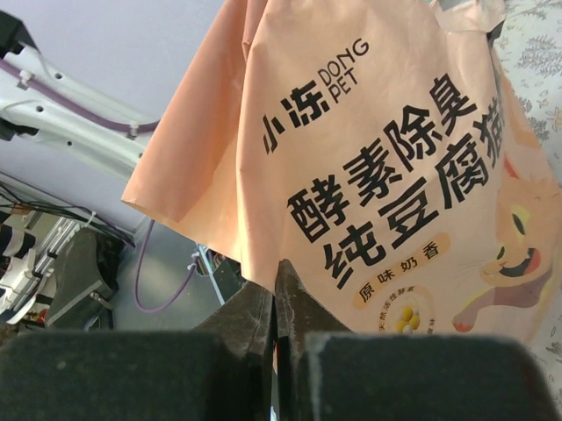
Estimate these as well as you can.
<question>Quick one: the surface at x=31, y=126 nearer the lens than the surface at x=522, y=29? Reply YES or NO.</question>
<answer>YES</answer>
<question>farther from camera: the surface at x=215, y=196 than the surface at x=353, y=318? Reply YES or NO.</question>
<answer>NO</answer>
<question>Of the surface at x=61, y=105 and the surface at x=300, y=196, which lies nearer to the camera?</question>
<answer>The surface at x=300, y=196</answer>
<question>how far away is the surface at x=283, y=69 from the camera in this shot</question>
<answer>Approx. 6.2 inches</answer>
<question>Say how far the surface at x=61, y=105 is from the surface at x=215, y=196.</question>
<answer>Approx. 11.2 inches</answer>
